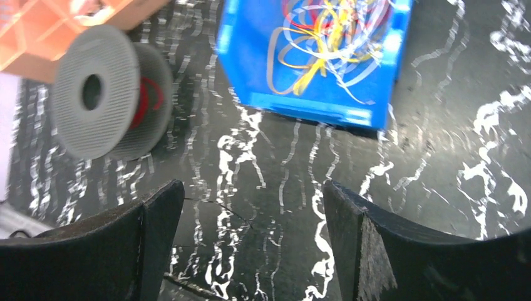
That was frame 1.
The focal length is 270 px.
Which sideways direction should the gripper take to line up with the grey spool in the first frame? left
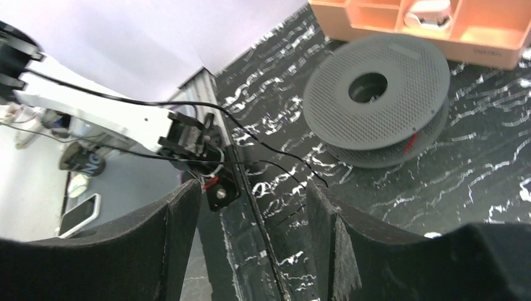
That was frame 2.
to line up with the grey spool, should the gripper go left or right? right
